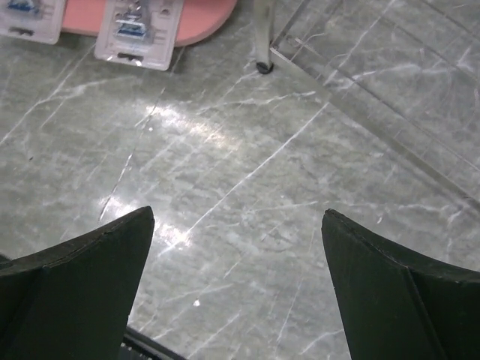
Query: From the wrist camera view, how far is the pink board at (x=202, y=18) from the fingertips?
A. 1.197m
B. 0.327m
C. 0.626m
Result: B.
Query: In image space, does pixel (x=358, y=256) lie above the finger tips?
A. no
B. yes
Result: A.
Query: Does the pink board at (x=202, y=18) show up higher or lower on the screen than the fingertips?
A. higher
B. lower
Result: A.
